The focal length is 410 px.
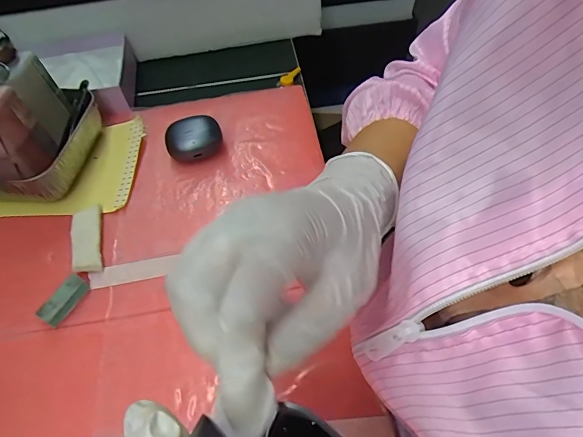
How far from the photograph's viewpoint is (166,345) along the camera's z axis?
0.310 m

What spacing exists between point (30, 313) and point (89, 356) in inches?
2.80

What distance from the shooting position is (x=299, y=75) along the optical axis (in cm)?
51.1

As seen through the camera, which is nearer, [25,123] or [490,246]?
[490,246]

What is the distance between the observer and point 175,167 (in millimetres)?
418

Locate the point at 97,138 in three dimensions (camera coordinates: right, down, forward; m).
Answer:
(-0.210, -0.086, 0.440)

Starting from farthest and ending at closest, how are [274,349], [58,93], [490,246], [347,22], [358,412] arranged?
[347,22], [58,93], [358,412], [490,246], [274,349]

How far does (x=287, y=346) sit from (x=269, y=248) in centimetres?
4.0

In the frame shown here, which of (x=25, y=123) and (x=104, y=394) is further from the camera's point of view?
(x=25, y=123)

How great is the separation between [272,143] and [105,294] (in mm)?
218

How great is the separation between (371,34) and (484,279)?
1353 mm

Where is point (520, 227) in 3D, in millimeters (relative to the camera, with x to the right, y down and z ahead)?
(103, 4, 182)

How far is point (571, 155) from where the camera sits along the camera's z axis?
177mm

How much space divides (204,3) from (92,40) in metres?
0.145

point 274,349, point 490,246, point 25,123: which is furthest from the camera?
point 25,123

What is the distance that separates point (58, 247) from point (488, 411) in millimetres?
356

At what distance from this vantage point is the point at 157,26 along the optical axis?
1.655ft

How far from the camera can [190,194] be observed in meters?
0.398

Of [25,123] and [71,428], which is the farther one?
[25,123]

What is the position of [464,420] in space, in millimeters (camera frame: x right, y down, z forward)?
(70, 82, 165)

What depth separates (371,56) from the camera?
1395 mm

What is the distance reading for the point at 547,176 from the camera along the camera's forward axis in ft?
0.597

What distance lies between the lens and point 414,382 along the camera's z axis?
187 mm
